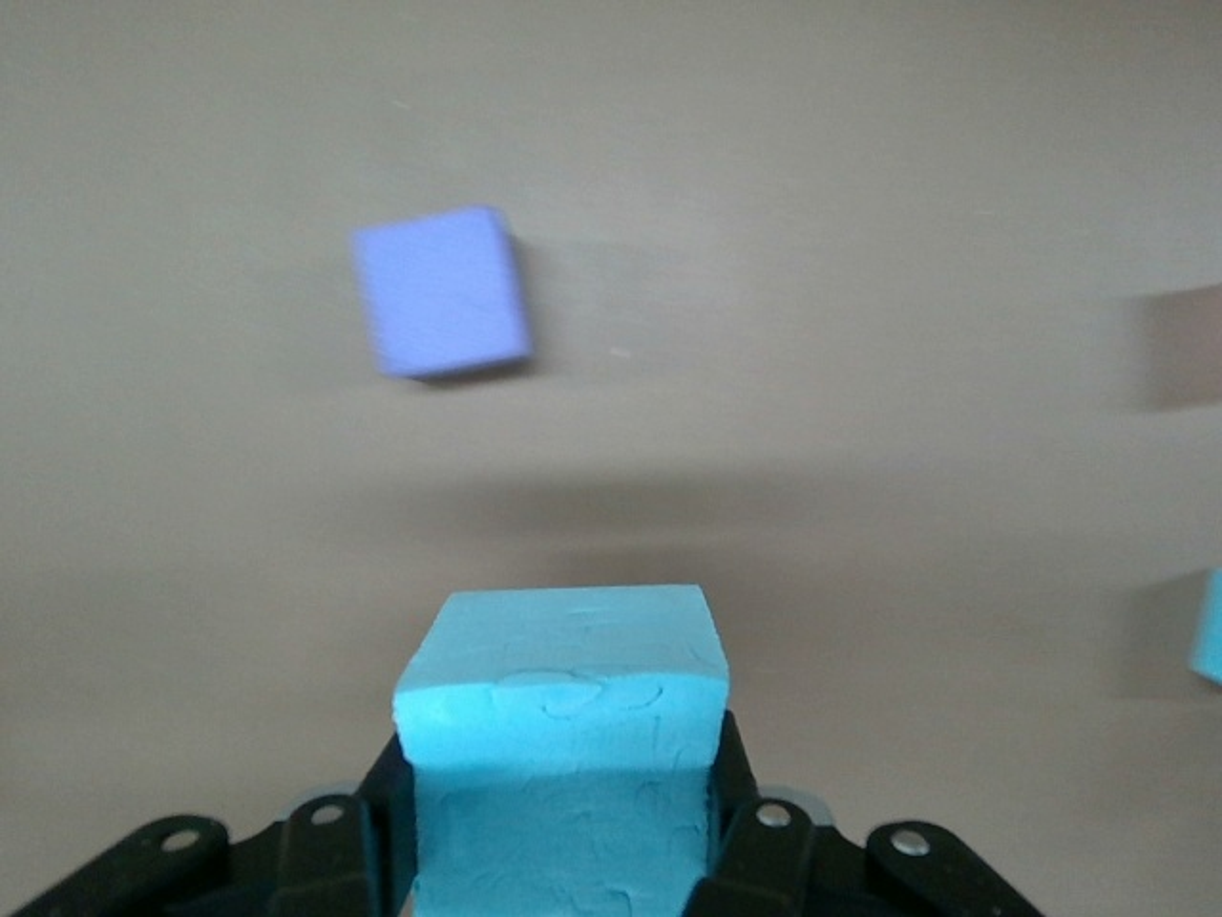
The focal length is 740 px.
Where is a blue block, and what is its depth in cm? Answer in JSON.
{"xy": [440, 281], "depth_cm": 29.1}
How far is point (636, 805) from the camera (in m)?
0.127
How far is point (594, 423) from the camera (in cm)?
36.1
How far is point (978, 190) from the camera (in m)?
0.356
